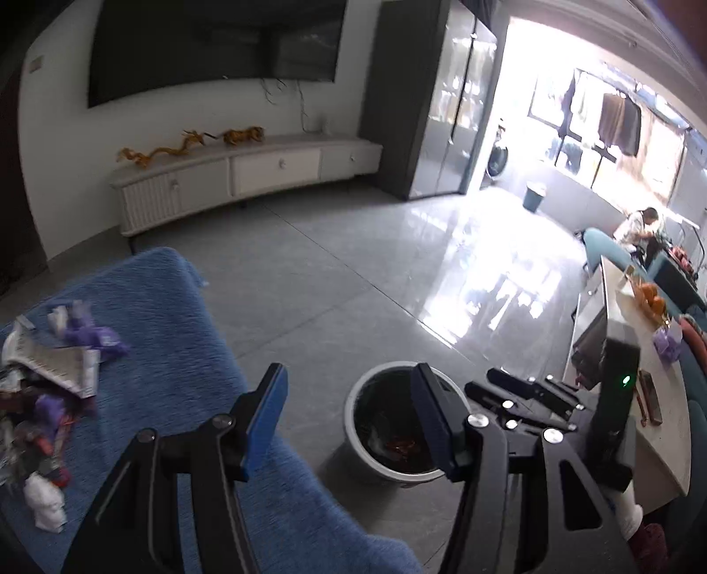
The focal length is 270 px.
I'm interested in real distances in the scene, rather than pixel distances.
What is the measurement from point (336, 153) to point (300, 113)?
40.4cm

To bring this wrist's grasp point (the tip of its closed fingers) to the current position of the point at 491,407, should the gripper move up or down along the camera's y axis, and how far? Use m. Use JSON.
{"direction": "down", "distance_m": 0.058}

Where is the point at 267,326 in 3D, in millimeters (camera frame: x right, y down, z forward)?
(-279, 96, 887)

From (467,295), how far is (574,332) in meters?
0.562

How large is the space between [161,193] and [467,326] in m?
1.522

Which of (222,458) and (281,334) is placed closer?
(222,458)

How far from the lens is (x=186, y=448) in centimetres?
6.4

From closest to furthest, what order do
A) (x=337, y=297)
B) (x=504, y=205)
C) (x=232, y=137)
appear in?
(x=337, y=297)
(x=232, y=137)
(x=504, y=205)

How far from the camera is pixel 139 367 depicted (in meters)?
0.223

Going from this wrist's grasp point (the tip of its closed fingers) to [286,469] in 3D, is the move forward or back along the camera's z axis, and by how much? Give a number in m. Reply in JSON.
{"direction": "forward", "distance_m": 0.060}

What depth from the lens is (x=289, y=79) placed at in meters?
1.290

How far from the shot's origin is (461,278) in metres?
1.299

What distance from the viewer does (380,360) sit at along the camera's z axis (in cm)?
85.5

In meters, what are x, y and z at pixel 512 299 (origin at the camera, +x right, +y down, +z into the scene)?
(0.862, 0.010, 1.249)

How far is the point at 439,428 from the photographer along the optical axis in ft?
0.265

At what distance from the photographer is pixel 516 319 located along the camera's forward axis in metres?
1.129

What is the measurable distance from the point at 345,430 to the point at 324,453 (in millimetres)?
259

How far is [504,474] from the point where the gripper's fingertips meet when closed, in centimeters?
8.9

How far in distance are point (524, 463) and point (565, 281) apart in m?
2.189

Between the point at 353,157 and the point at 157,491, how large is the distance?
78.15 inches

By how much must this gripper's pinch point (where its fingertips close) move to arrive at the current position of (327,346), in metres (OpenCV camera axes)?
(-0.070, 0.124, 0.732)

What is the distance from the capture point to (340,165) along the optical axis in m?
1.710

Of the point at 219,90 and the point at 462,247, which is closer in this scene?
the point at 219,90

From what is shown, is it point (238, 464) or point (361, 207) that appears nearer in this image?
point (238, 464)

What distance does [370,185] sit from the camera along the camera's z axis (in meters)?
2.125

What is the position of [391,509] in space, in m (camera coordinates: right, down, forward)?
(0.102, 0.513, 0.502)

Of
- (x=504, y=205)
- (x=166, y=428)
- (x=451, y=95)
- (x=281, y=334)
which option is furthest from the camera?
(x=504, y=205)
